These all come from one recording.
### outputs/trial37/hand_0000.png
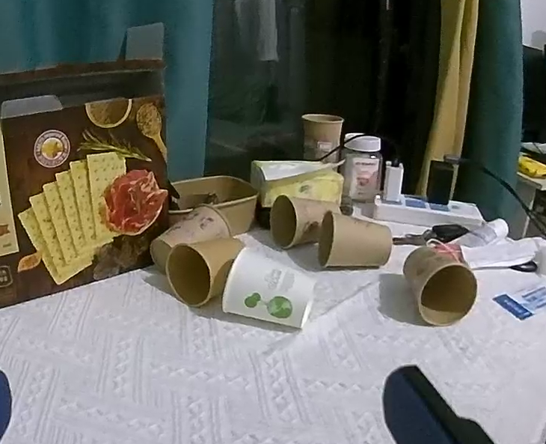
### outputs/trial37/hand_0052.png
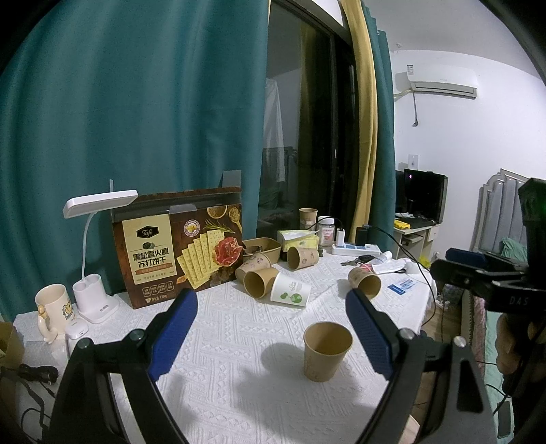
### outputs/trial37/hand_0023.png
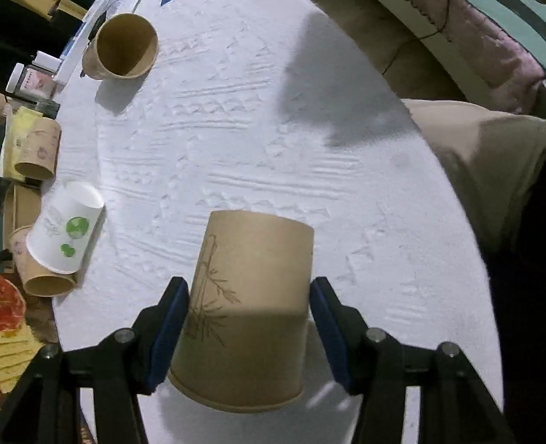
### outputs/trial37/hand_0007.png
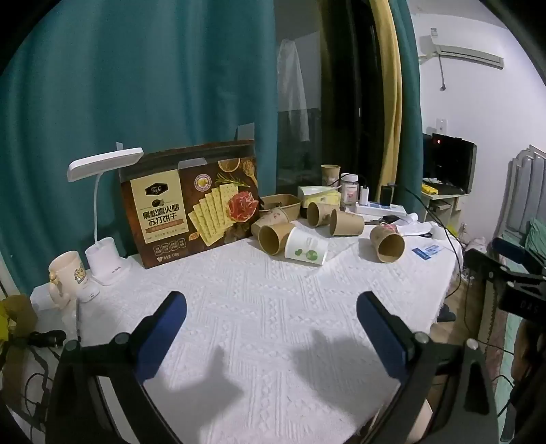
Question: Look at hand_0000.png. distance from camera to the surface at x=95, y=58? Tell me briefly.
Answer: About 56.2 centimetres.

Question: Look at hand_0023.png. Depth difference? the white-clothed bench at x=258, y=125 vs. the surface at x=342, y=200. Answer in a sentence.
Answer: I'd say 2.4 centimetres.

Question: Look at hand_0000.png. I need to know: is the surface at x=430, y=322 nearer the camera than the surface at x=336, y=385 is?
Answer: nope

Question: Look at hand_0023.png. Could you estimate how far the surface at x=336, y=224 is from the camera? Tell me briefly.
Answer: Estimated at 14.5 centimetres.

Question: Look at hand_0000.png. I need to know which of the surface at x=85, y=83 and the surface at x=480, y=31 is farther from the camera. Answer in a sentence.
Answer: It's the surface at x=480, y=31.

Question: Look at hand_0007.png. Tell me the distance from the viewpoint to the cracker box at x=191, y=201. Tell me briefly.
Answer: Somewhere near 44.7 centimetres.

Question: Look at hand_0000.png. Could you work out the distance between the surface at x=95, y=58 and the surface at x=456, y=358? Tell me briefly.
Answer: Approximately 57.1 centimetres.

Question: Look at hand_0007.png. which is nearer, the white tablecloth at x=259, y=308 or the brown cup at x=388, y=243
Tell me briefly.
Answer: The white tablecloth.

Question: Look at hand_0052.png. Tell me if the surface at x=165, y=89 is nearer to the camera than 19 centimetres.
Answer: nope

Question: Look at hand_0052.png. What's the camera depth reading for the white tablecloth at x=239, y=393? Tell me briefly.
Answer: About 24.3 centimetres.

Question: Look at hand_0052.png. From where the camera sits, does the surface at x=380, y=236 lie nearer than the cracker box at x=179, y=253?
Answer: nope

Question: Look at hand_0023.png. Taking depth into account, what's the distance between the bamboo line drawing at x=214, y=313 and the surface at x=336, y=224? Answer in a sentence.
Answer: My estimate is 8.1 centimetres.

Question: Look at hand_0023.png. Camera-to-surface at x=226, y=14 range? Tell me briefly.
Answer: Roughly 19.1 centimetres.

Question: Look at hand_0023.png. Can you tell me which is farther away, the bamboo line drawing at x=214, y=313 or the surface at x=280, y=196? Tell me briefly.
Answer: The surface at x=280, y=196.

